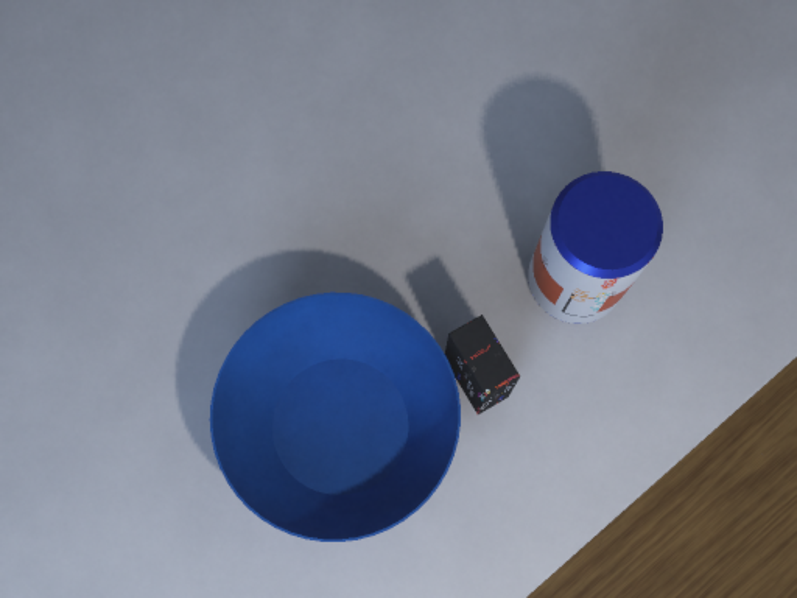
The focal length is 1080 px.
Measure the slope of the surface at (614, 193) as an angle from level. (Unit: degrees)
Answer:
0°
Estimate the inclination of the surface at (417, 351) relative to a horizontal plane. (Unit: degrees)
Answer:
63°
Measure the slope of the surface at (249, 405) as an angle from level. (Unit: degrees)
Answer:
57°
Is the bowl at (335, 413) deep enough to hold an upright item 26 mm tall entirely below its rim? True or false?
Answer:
True
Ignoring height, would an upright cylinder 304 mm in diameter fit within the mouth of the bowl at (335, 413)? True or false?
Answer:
False
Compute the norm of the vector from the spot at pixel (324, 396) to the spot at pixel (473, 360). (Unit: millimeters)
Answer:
122 mm
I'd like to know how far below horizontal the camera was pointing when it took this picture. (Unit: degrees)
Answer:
75°
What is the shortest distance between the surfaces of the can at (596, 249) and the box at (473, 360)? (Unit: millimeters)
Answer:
50 mm
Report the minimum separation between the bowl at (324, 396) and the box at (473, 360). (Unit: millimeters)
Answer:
6 mm
